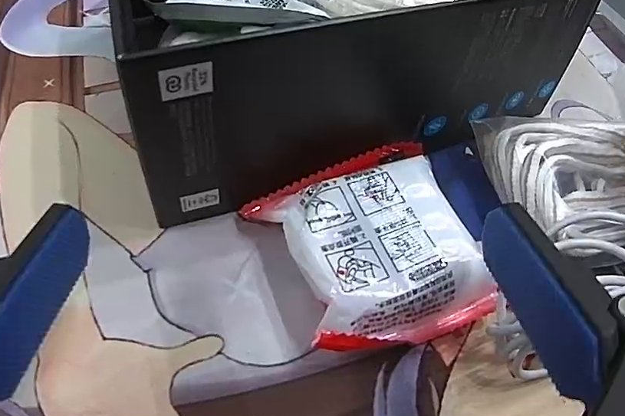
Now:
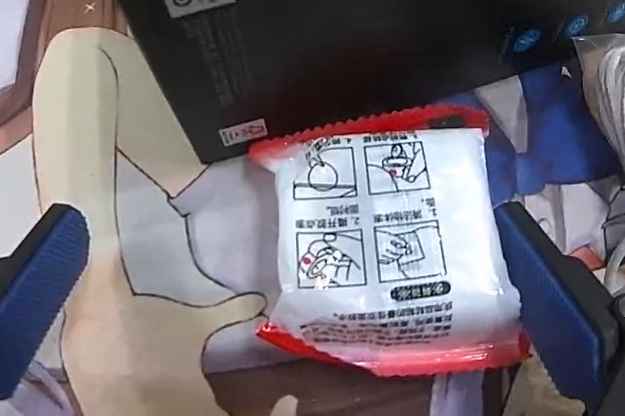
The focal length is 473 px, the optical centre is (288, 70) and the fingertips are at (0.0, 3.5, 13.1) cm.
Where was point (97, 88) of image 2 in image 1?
[59, 158]
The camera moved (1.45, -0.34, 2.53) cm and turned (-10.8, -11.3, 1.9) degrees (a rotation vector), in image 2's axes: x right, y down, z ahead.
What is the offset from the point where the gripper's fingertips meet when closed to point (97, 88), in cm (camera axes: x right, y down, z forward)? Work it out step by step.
Same point in image 1: (59, 158)
Lens distortion: too large to triangulate
Estimated depth ≈ 15.7 cm
Right of the camera ≈ -6.7 cm
Down from the camera ≈ 0.6 cm
From the fingertips = (right, down, depth) − fingertips = (-6.7, 0.6, 15.7) − (0.0, 3.5, 13.1) = (-6.7, -2.9, 2.6) cm
Would closing now pinch that exact spot? no
